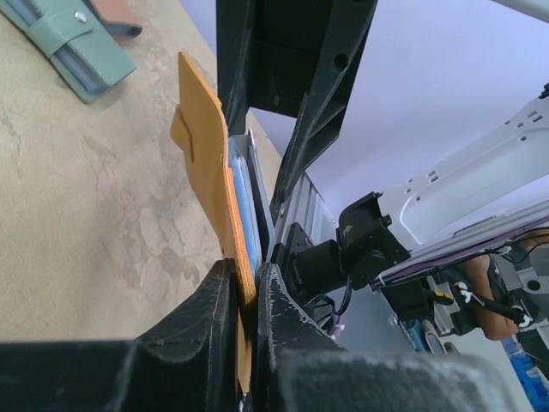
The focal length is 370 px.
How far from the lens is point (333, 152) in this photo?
723 mm

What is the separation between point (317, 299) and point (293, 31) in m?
0.34

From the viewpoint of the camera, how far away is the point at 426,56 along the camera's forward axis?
2.009 feet

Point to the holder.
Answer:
(204, 146)

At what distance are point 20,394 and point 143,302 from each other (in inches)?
10.08

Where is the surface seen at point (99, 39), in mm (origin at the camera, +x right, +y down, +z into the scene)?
(-148, -140, 306)

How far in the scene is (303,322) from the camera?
8.5 cm

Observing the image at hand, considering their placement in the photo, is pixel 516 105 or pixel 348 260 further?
pixel 516 105

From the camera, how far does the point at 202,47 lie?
0.58 m

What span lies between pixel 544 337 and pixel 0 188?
3.27 metres

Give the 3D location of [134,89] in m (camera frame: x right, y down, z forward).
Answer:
(-0.143, -0.118, 0.373)

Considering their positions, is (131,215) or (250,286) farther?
(131,215)

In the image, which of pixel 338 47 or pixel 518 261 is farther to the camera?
pixel 518 261

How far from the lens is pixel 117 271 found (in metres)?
0.26

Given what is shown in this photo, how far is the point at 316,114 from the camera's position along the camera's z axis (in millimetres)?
204

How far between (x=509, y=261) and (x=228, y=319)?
0.87 m

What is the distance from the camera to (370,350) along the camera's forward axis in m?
0.63

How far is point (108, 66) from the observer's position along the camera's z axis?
0.994 ft
